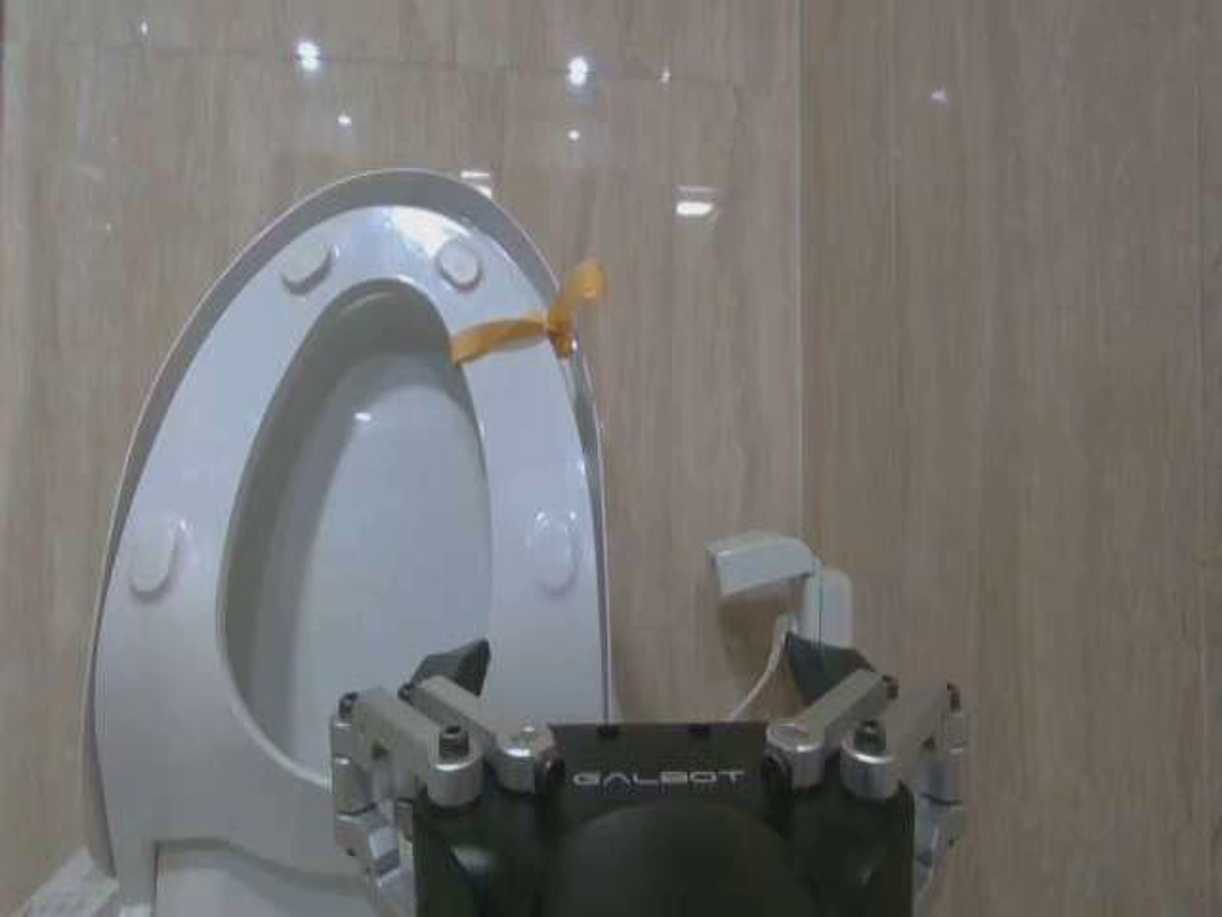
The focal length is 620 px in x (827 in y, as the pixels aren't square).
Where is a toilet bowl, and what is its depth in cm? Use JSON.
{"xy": [346, 505], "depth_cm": 54.1}
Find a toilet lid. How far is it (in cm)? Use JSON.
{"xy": [388, 243], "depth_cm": 53.0}
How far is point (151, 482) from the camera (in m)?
0.463
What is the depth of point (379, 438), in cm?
55.2
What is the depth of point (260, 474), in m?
0.490
